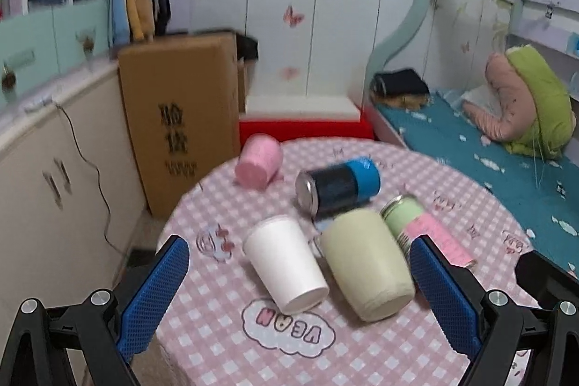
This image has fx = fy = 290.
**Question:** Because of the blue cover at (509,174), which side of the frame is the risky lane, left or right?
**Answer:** right

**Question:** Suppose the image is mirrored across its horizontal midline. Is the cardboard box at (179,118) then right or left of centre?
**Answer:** left

